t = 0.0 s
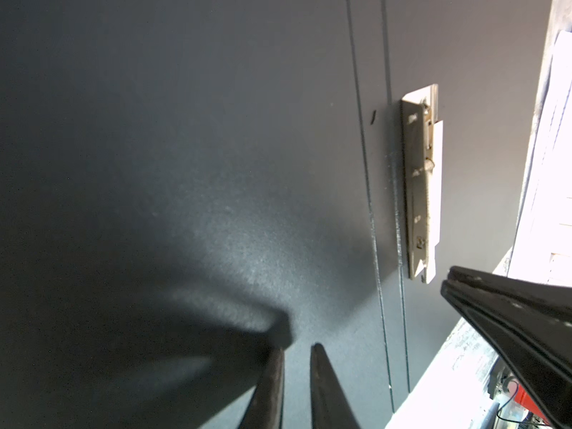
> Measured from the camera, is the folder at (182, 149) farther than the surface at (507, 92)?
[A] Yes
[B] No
B
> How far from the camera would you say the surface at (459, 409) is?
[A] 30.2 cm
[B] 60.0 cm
A
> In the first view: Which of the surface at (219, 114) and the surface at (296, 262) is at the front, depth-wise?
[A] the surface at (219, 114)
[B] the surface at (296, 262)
A
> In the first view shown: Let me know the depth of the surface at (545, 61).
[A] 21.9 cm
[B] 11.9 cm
A
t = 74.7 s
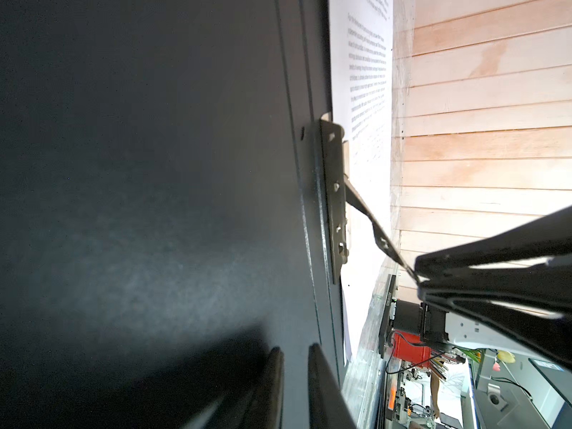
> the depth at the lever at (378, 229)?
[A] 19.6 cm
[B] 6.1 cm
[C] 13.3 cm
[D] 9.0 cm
C
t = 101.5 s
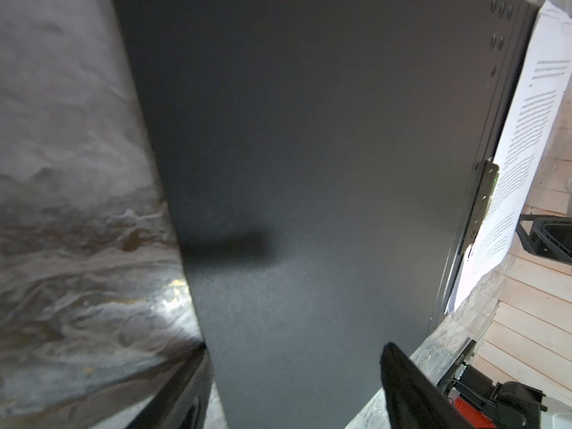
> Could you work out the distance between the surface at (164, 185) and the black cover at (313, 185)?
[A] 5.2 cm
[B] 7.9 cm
A
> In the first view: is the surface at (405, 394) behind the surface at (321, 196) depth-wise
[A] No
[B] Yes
B
